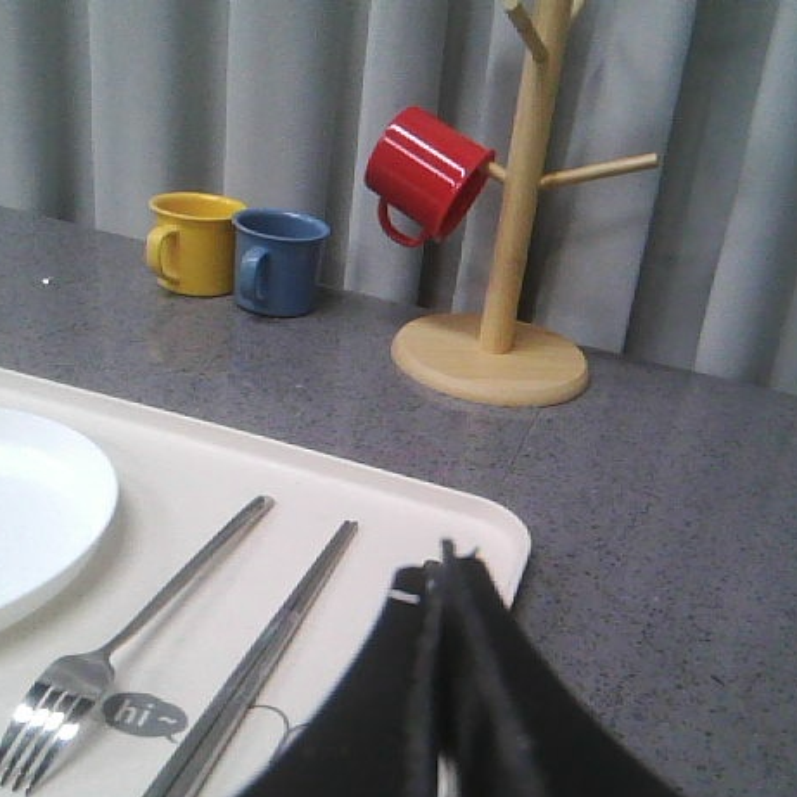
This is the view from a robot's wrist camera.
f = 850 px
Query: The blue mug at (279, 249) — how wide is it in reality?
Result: 2.6 in
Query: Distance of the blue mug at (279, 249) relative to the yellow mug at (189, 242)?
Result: 3.2 in
